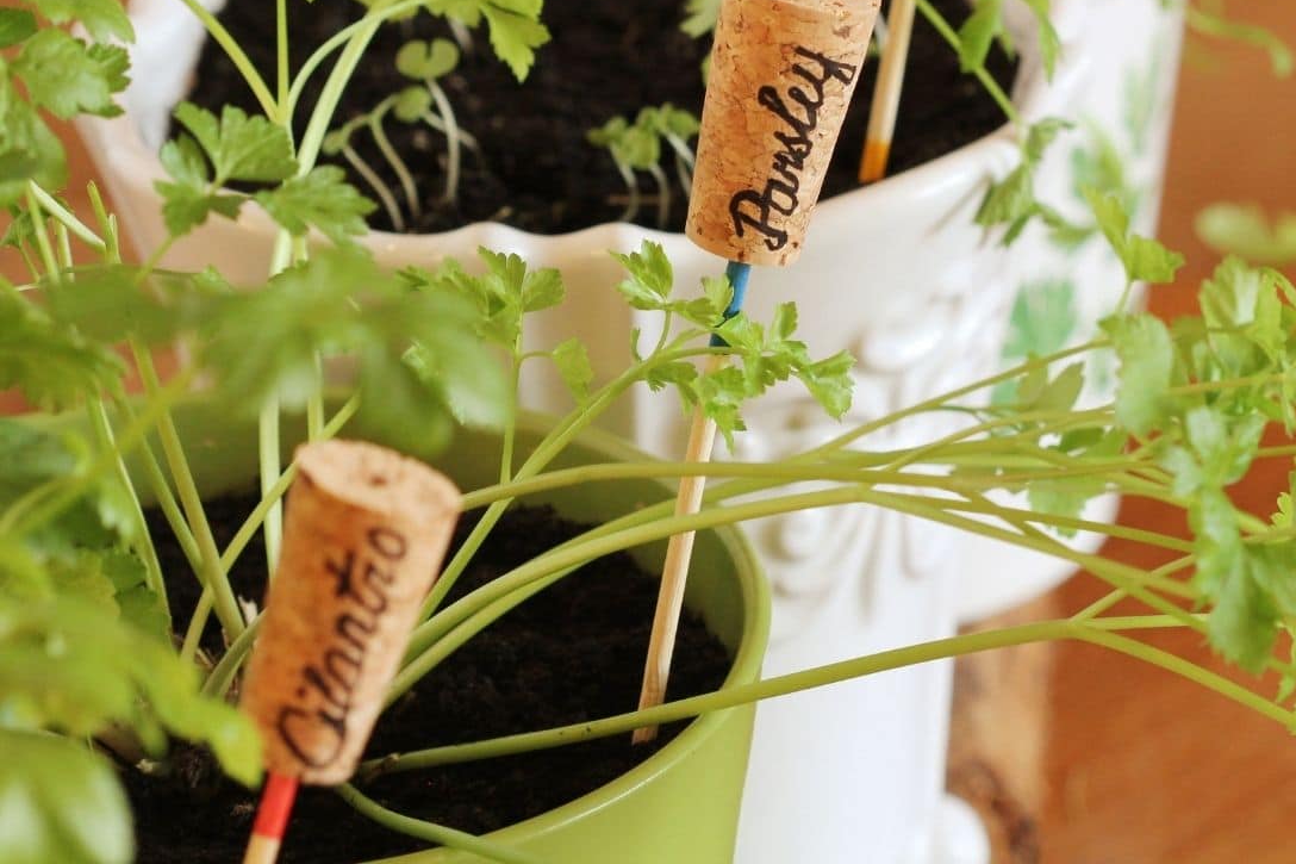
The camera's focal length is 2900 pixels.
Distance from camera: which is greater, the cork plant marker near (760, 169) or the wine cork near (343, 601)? The cork plant marker
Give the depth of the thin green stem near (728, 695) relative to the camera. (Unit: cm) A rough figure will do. 41 centimeters
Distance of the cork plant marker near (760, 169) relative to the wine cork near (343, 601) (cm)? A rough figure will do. 9 centimeters
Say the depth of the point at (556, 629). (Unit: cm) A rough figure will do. 46 centimeters
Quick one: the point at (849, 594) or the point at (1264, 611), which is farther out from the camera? The point at (849, 594)
